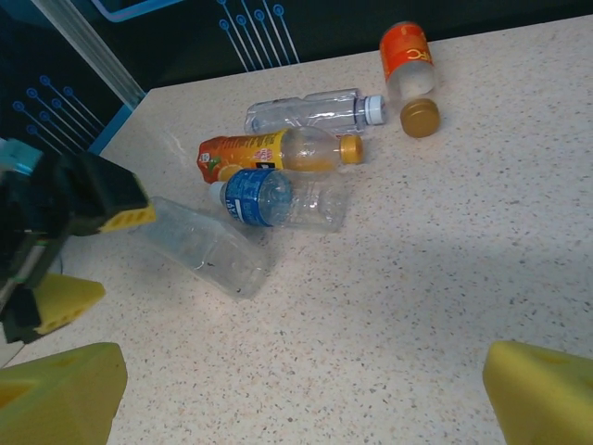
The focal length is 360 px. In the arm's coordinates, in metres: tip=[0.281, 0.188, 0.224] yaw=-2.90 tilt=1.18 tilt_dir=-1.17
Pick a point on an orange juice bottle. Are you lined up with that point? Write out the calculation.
Orange juice bottle: at (301, 148)
Going straight down, the gripper lands: below the picture
Gap right in the picture ≈ -0.055 m
Gap up in the picture ≈ 0.286 m
Picture right, in the arm's axes = (cos(yaw), sin(yaw)) = (cos(-2.90), sin(-2.90)) = (-0.971, -0.239)
Picture up, in the arm's axes = (-sin(yaw), cos(yaw)) = (0.239, -0.971)
Move = gap right × picture right + gap up × picture up = -0.055 × (-0.971, -0.239) + 0.286 × (0.239, -0.971) = (0.122, -0.265) m
Target = tip + move = (0.281, 0.188) + (0.122, -0.265) = (0.403, -0.077) m
Distance to move = √(0.122² + (-0.265)²) = 0.292 m
Lined up (within 0.02 m)? 0.292 ≥ 0.02, so no
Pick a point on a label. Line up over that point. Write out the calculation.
Label: at (223, 157)
Going straight down, the gripper lands: below the picture
Gap right in the picture ≈ -0.153 m
Gap up in the picture ≈ 0.311 m
Picture right, in the arm's axes = (cos(yaw), sin(yaw)) = (cos(-2.90), sin(-2.90)) = (-0.971, -0.239)
Picture up, in the arm's axes = (-sin(yaw), cos(yaw)) = (0.239, -0.971)
Move = gap right × picture right + gap up × picture up = -0.153 × (-0.971, -0.239) + 0.311 × (0.239, -0.971) = (0.223, -0.265) m
Target = tip + move = (0.281, 0.188) + (0.223, -0.265) = (0.504, -0.077) m
Distance to move = √(0.223² + (-0.265)²) = 0.346 m
Lined up before the move (within 0.02 m)? 0.346 ≥ 0.02, so no
